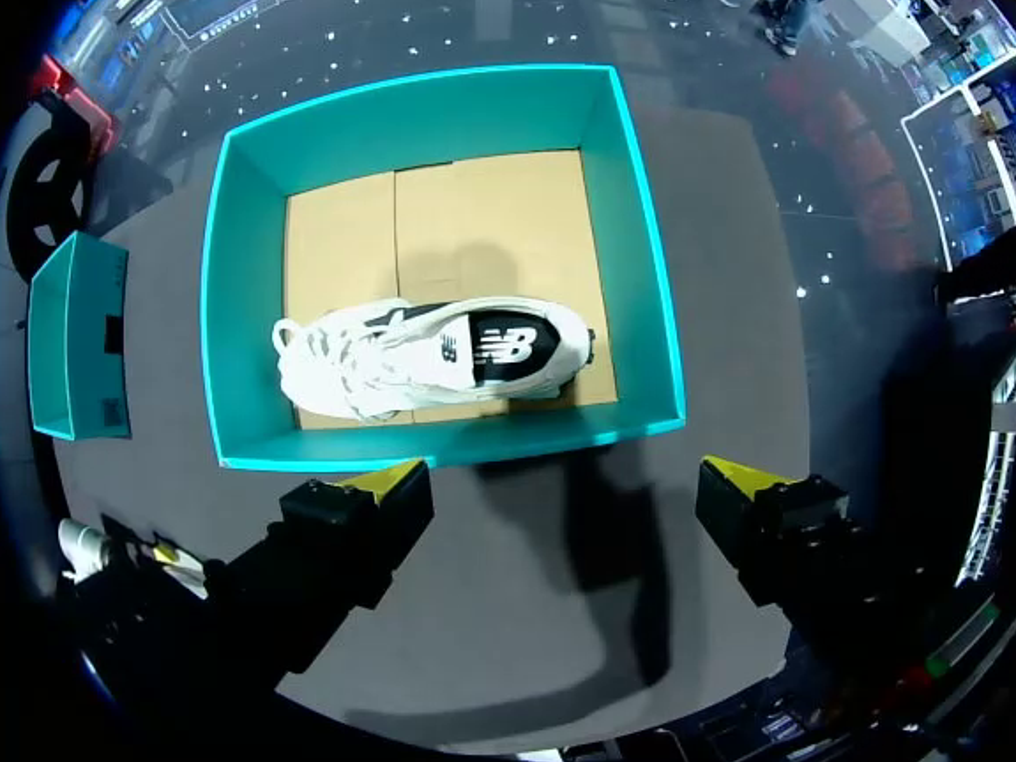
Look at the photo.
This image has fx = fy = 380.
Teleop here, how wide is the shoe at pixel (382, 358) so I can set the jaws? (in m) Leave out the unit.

0.072

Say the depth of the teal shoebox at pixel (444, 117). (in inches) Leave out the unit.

11.7

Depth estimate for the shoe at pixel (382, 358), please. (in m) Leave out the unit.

0.265

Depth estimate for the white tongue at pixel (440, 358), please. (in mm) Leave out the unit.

262

